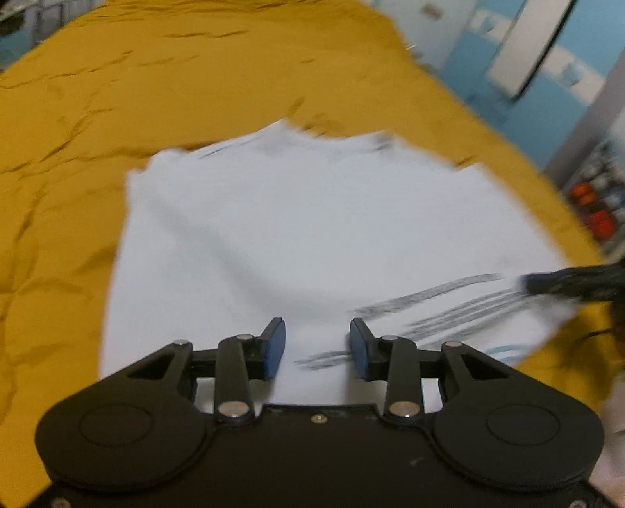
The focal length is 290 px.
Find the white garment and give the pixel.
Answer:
(312, 234)

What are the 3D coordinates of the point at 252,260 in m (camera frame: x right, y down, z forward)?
(-0.046, 0.004, 0.194)

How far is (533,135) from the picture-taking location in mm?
1280

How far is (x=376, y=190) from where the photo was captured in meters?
0.301

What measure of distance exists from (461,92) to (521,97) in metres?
0.549

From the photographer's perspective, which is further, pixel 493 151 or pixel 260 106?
pixel 493 151

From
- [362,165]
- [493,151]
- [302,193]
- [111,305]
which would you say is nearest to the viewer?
[111,305]

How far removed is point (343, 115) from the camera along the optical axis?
427mm

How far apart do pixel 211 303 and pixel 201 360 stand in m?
0.076

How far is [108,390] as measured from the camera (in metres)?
0.055

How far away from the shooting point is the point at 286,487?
39 mm

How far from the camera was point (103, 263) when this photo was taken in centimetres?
16.6

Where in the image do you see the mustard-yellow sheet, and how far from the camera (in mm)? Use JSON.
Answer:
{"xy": [195, 78], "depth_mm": 384}

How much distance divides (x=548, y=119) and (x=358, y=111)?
5.020 ft

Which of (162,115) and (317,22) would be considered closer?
(162,115)

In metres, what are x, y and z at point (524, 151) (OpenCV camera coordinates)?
(1.238, -0.628, 1.364)

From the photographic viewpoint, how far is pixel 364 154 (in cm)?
35.4

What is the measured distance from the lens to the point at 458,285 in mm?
216

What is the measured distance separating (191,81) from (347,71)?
398 millimetres
